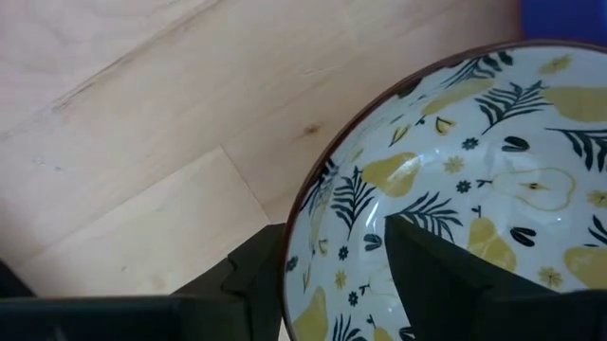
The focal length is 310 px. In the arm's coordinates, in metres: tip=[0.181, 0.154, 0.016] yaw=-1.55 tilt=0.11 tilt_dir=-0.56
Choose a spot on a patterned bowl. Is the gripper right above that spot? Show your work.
Patterned bowl: pixel (469, 155)
Going straight down, the gripper lands at: (334, 227)
Gap right in the picture ≈ 0.049 m
Gap up in the picture ≈ 0.024 m
Picture right, in the arm's axes = (cos(yaw), sin(yaw)) = (cos(-1.55), sin(-1.55)) = (0.021, -1.000)
Picture up, in the arm's axes = (-sin(yaw), cos(yaw)) = (1.000, 0.021)
Move = gap right · picture right + gap up · picture up = 0.049 · (0.021, -1.000) + 0.024 · (1.000, 0.021) = (0.025, -0.048) m
Goal = tip + move = (0.181, 0.154) + (0.025, -0.048) = (0.206, 0.106) m
Length of the move = √(0.025² + (-0.048)²) = 0.054 m
Lined up (within 0.02 m)? 0.054 ≥ 0.02, so no
